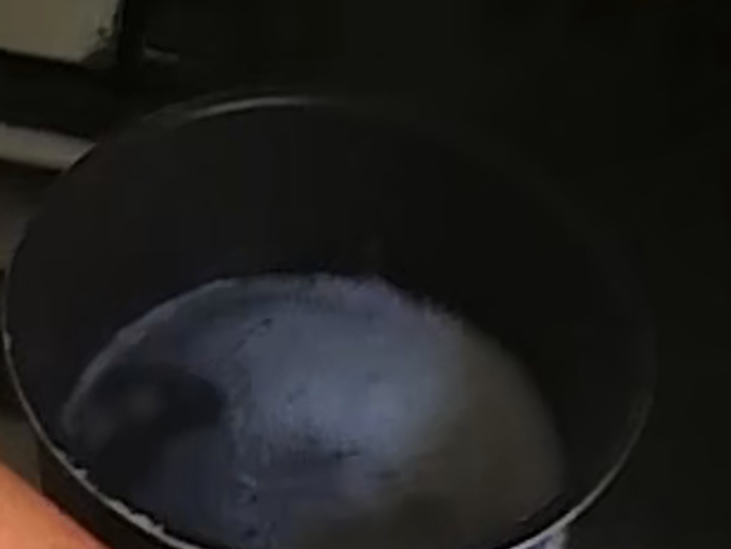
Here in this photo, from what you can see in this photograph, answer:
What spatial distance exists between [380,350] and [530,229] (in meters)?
0.088

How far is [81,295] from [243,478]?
0.106 meters

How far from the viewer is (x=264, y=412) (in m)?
0.611

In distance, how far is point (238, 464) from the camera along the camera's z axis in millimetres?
587

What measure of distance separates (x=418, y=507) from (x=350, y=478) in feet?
0.104

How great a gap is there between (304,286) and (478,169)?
115 millimetres

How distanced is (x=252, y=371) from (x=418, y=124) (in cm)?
13.6

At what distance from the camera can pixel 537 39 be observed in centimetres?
97.1

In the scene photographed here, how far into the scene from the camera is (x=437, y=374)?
2.052ft

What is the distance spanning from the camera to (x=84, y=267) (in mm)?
534

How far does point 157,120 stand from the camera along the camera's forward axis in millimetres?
573

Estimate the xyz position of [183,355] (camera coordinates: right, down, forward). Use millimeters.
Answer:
(-83, 37, 632)

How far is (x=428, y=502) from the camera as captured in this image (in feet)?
1.889

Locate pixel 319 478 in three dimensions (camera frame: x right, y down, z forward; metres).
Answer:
(-0.020, 0.085, 0.586)

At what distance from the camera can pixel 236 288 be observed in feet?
2.142

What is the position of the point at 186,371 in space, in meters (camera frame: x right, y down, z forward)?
(-0.082, 0.045, 0.628)

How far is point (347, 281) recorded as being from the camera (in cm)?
66.0

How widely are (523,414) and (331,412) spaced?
0.269 feet
